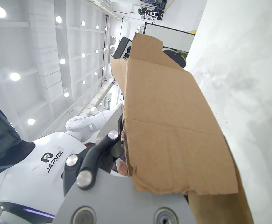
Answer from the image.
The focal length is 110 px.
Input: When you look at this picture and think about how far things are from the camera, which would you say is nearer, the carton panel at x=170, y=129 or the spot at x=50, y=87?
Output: carton panel at x=170, y=129
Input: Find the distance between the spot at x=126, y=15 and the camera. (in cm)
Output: 578.1
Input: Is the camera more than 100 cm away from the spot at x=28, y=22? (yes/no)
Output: yes
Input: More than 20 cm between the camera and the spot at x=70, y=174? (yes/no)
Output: no
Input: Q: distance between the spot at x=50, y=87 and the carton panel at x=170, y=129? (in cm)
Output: 562.6
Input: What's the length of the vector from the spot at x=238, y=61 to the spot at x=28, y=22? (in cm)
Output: 546.0
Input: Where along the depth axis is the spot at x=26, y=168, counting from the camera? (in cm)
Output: 29.4
